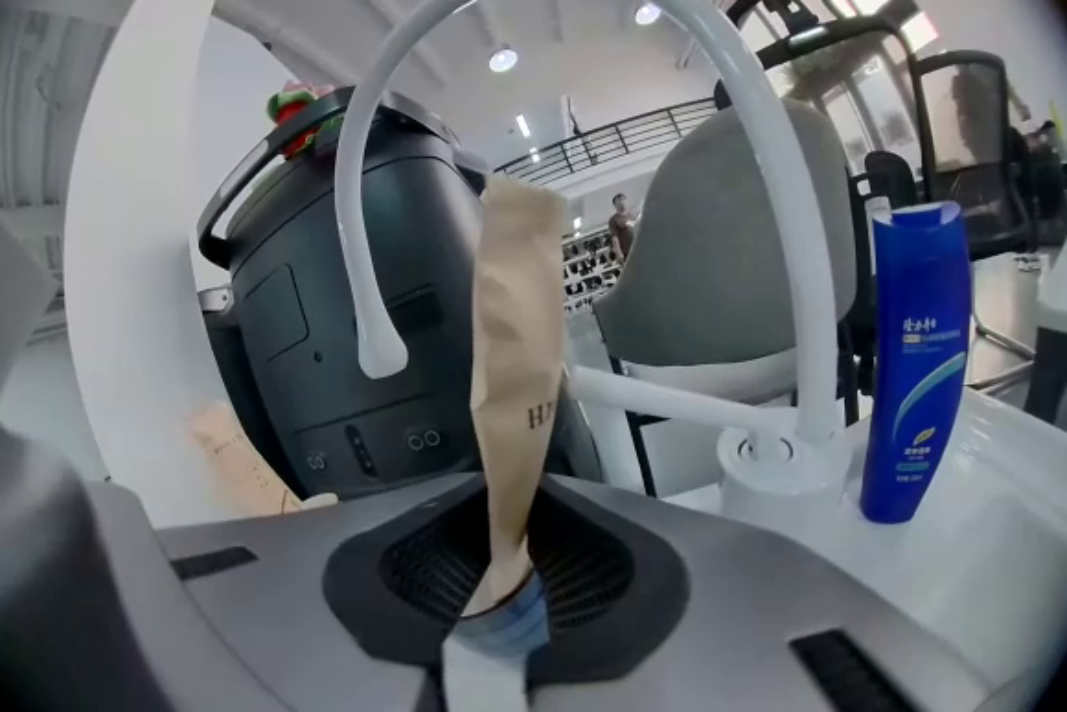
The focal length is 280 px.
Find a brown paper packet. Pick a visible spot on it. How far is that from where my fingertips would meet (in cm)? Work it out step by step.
Where the fingertips would meet: at (501, 464), depth ≈ 10.7 cm
Brown paper packet: at (521, 264), depth ≈ 7.7 cm
Ahead = object depth - fingertip depth = 7.7 - 10.7 = -3.0 cm
Right of the fingertips ≈ 0.8 cm
Down from the fingertips ≈ -7.3 cm
Distance = √(ahead² + right² + down²) = √((-3.0)² + 0.8² + (-7.3)²) = 7.9 cm
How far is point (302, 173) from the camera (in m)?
0.32
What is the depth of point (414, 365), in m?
0.34
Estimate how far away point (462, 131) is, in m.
4.96
